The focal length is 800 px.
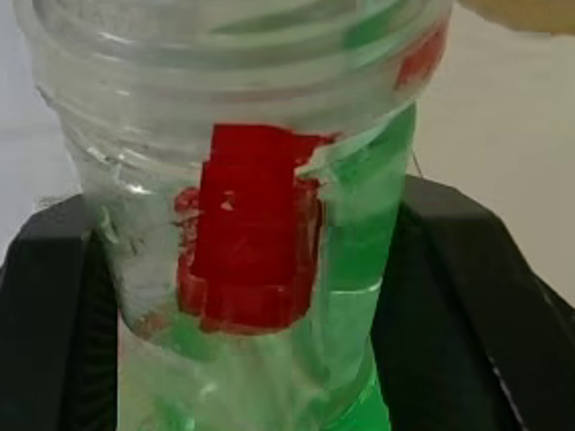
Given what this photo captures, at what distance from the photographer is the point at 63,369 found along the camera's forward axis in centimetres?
6.2

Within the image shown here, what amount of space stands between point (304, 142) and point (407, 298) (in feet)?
0.072

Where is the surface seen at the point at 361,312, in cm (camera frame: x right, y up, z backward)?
(0.7, -0.9, -8.2)

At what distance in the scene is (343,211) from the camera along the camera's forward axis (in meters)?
0.072

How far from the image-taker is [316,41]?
2.39 inches

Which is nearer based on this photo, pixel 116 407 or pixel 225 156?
pixel 225 156

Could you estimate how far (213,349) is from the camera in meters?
0.079

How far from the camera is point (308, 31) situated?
60mm

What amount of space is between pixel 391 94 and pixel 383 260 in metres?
0.020

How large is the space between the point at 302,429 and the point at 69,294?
35mm

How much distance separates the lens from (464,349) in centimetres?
6.9

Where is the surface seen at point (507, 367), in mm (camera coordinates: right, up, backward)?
(17, -11, -66)

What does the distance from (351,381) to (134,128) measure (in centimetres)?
4.1

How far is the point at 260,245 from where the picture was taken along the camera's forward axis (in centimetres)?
6.5

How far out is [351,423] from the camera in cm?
9.4

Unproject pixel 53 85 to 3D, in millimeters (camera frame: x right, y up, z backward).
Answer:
(-20, 11, -65)

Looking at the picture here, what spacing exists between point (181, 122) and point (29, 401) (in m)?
0.024

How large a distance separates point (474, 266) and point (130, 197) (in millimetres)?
30

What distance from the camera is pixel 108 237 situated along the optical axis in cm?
7.4
